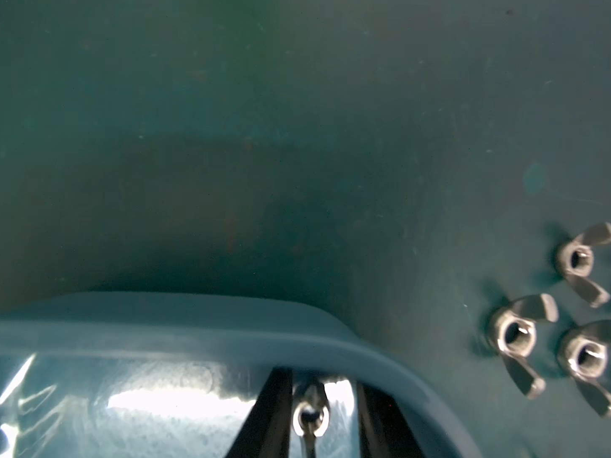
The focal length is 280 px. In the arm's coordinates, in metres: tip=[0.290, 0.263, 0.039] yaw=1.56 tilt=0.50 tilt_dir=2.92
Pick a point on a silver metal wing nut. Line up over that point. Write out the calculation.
Silver metal wing nut: at (574, 256)
Going straight down, the gripper lands at: (301, 353)
Offset right in the picture: about 0.135 m
Offset up in the picture: about 0.039 m
Picture right, in the arm's axes = (cos(yaw), sin(yaw)) = (cos(1.56), sin(1.56)) = (0.011, 1.000)
Picture up, in the arm's axes = (-sin(yaw), cos(yaw)) = (-1.000, 0.011)
Move = offset right * picture right + offset up * picture up = 0.135 * (0.011, 1.000) + 0.039 * (-1.000, 0.011) = (-0.038, 0.135) m
Goal = tip + move = (0.290, 0.263) + (-0.038, 0.135) = (0.252, 0.398) m
Length of the move = sqrt((-0.038)^2 + 0.135^2) = 0.140 m
Lined up before moving (within 0.02 m)? 0.140 >= 0.02, so no
